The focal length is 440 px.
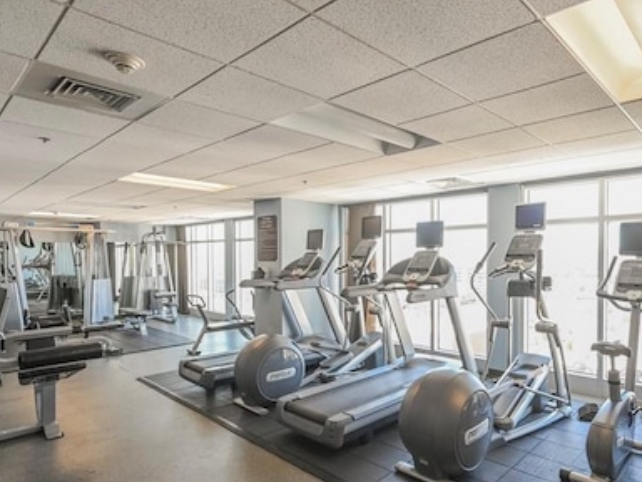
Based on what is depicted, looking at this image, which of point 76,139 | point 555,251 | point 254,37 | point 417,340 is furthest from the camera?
point 417,340

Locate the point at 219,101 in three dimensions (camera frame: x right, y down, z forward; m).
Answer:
(-0.60, -0.86, 2.94)

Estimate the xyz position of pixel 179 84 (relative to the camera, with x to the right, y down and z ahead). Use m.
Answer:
(-0.77, -0.87, 2.68)

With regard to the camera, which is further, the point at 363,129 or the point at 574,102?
the point at 363,129

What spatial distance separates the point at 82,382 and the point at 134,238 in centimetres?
744

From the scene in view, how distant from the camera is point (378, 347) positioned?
18.9ft

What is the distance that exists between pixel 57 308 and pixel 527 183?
9.27 m

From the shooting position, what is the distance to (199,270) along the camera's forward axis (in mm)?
12489

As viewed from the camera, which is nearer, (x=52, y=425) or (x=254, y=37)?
(x=254, y=37)

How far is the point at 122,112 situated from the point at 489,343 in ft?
12.1

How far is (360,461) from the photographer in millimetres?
3337

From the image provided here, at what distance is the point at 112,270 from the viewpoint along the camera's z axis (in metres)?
11.4

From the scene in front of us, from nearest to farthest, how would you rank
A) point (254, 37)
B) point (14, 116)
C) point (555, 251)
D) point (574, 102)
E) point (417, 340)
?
point (254, 37) < point (574, 102) < point (14, 116) < point (555, 251) < point (417, 340)

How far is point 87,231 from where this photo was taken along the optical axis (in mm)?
8290

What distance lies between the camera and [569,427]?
376 cm

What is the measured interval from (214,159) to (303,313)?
10.1ft

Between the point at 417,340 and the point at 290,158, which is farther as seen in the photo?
the point at 417,340

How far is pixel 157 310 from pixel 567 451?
9191mm

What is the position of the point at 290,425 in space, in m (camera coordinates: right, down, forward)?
(-0.24, 1.60, 3.78)

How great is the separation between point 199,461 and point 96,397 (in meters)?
2.35

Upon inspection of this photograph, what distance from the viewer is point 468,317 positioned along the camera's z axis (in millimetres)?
6501

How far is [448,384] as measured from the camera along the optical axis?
2.96 m

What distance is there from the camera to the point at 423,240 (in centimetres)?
472
